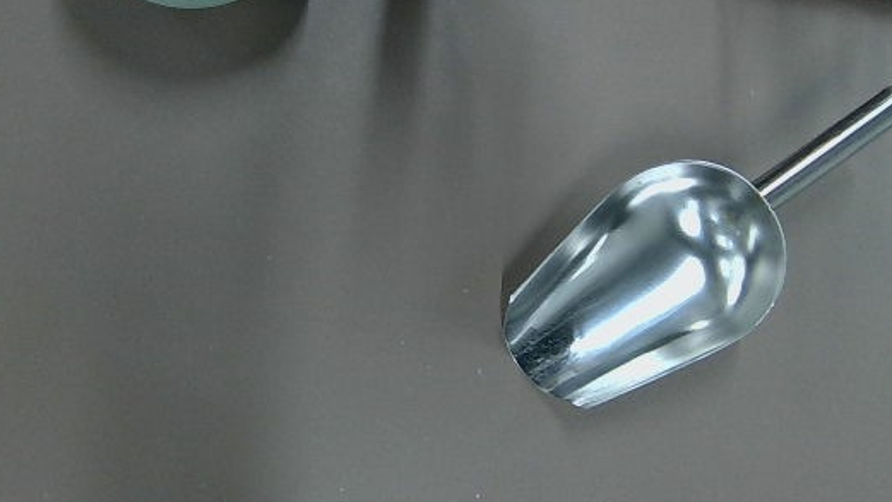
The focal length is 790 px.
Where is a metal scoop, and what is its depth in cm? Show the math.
Location: (670, 271)
Edge pixels: (679, 162), (759, 321)
Size in the image = √((759 − 679)² + (321 − 162)²) = 178 px
Real size ≈ 9.0 cm
Distance from the camera = focal length × real size / size in the image = 790 × 9.0 / 178 = 39.9 cm
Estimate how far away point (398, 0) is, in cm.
44.5
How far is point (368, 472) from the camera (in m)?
0.406
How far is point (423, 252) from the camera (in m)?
0.426
